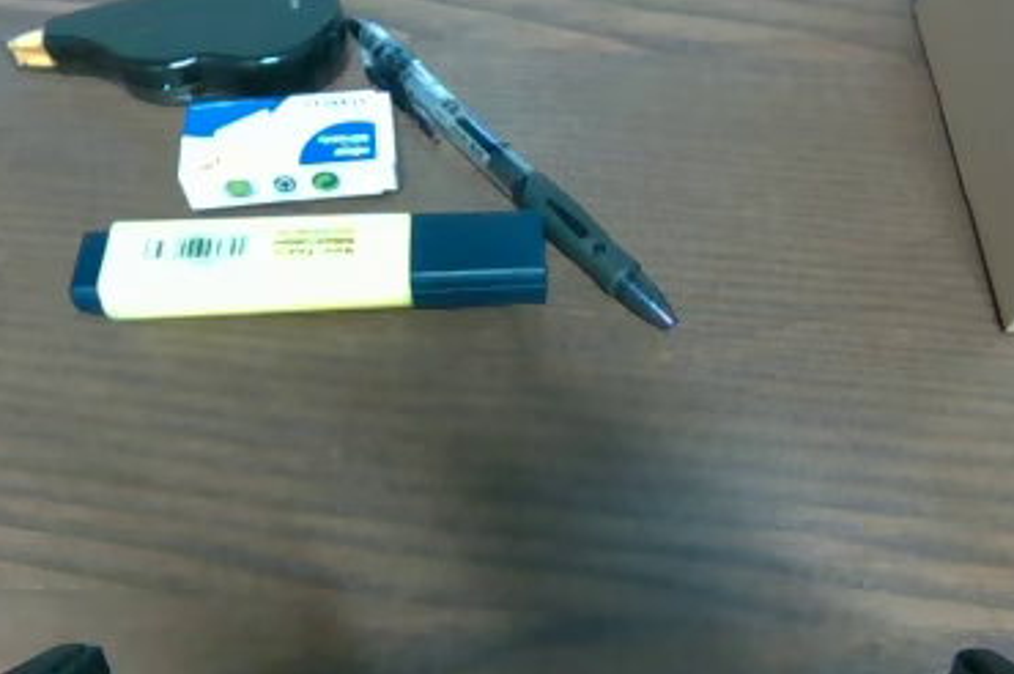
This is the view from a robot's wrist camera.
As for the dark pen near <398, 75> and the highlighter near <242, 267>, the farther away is the dark pen.
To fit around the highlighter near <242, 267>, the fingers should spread 2.4 cm.
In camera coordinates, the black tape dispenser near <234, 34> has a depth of 25.3 cm.
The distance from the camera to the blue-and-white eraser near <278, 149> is 23.3 cm.
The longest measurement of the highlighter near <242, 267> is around 11.4 cm.
